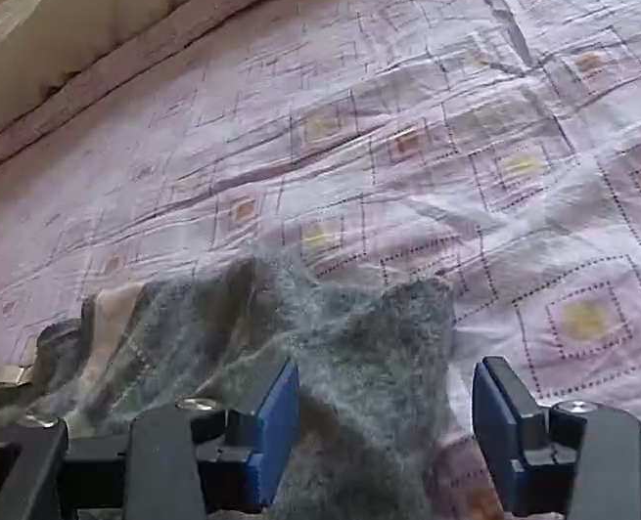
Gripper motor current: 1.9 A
What is the depth value of the point @ x=339, y=376? In centimeters, please. Format: JSON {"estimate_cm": 19.1}
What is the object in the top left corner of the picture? It is a plain, cream-coloured piece of soft fabric that looks like a pillow or cushion.
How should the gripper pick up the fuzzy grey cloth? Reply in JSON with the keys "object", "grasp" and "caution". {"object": "fuzzy grey cloth", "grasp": "pinch a raised fold or a loose edge between the jaws and lift slowly", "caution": "avoid catching the patterned sheet underneath"}
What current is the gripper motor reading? The gripper motor current reads 1.9 A.
So how much further back is the point at x=379, y=281 than the point at x=452, y=484, then? In centimeters, please. Format: JSON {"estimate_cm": 7.2}
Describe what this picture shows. A gripper with two dark jaws with blue parts is held over a fuzzy grey cloth lying on a pale pink patterned sheet, with something soft and cream-coloured in the top left corner.
